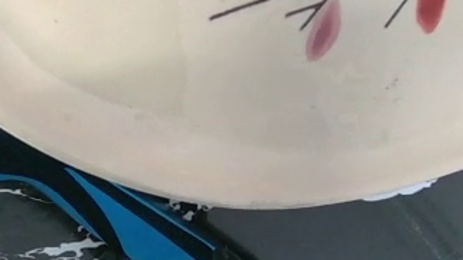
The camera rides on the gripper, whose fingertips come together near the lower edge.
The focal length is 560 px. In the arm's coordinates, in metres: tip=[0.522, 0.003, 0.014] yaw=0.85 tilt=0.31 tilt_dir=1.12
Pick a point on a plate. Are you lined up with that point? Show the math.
Plate: pixel (266, 23)
Spot straight below the gripper: (161, 249)
Error right in the picture ≈ 0.019 m
Error up in the picture ≈ 0.069 m
Picture right, in the arm's axes = (cos(yaw), sin(yaw)) = (cos(0.85), sin(0.85)) = (0.660, 0.751)
Picture up, in the arm's axes = (-sin(yaw), cos(yaw)) = (-0.751, 0.660)
Move = error right · picture right + error up · picture up = 0.019 · (0.660, 0.751) + 0.069 · (-0.751, 0.660) = (-0.039, 0.060) m
Goal = tip + move = (0.522, 0.003) + (-0.039, 0.060) = (0.483, 0.063) m
Length of the move = √((-0.039)² + 0.060²) = 0.072 m
Lined up (within 0.02 m)? 0.072 ≥ 0.02, so no
